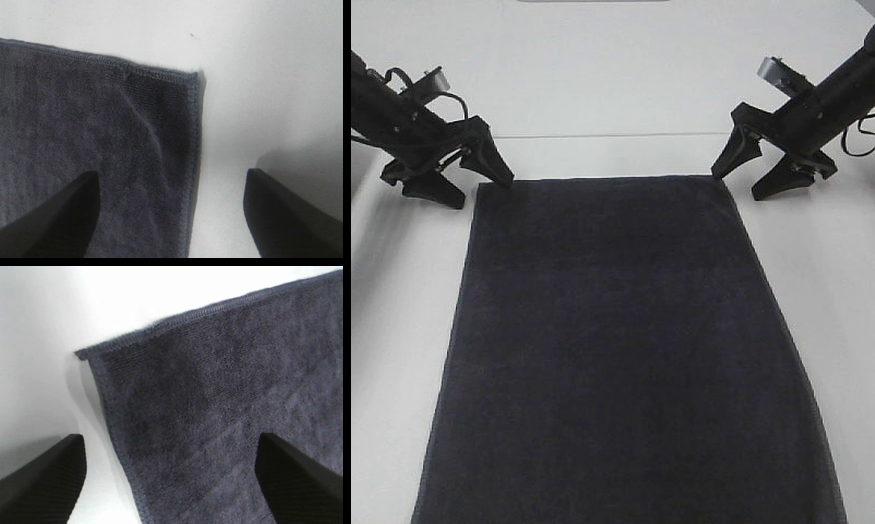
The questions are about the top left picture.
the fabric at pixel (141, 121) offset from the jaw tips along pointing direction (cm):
4.8
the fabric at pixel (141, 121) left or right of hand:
left
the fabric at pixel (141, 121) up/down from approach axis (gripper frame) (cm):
up by 1.4
